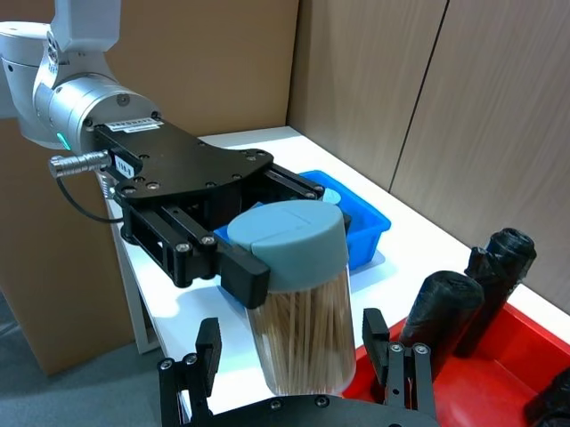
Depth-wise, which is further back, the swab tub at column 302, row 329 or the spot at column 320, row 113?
spot at column 320, row 113
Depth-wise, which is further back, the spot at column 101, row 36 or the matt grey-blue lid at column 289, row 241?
spot at column 101, row 36
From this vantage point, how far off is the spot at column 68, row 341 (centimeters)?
93.8
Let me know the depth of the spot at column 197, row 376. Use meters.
0.134
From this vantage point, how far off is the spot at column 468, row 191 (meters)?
0.574
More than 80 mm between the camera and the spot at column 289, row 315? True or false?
true
